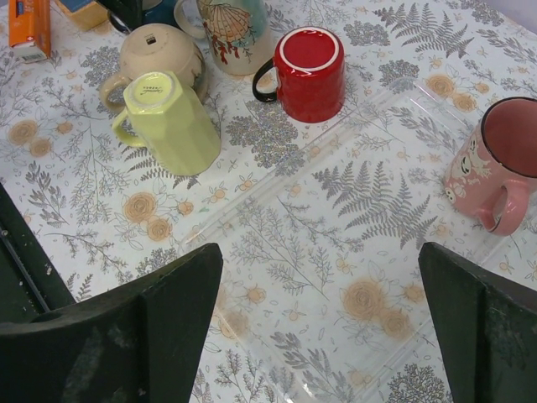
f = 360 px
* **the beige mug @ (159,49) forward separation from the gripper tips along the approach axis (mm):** 328
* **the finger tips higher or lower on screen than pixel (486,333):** higher
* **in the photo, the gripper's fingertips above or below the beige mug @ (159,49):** below
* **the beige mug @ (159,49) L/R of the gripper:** left
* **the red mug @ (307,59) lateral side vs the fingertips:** left
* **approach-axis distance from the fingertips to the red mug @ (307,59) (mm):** 315
